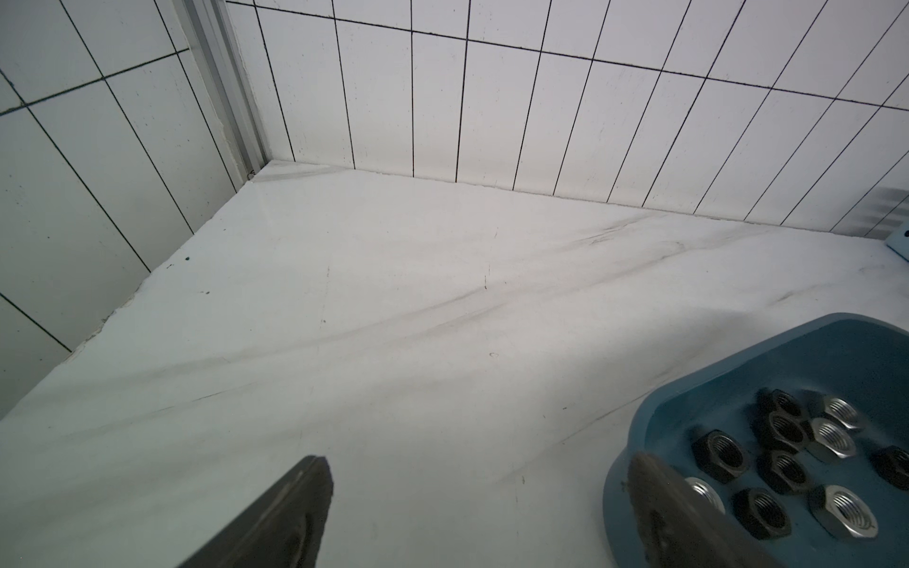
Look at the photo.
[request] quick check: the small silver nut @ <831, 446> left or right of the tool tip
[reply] Right
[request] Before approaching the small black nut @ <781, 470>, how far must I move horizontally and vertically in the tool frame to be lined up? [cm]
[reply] Right by 19.0 cm, down by 9.4 cm
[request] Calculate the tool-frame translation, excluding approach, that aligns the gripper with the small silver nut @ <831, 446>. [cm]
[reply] Right by 22.6 cm, down by 8.6 cm
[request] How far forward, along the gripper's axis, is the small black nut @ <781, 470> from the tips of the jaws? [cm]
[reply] 6.3 cm
